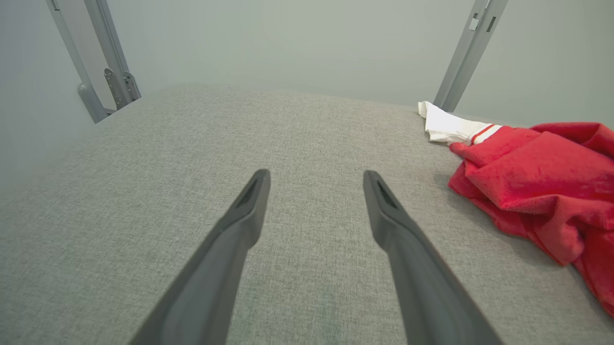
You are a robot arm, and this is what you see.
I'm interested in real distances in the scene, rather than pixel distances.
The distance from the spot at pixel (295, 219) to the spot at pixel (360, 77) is 580 millimetres.
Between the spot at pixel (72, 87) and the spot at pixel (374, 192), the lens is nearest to the spot at pixel (374, 192).
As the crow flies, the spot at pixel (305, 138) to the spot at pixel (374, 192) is 196 millimetres.
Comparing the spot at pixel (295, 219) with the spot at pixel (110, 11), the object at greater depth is the spot at pixel (110, 11).
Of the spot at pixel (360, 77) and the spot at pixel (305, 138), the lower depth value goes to the spot at pixel (305, 138).
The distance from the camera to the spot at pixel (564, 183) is 162 millimetres.
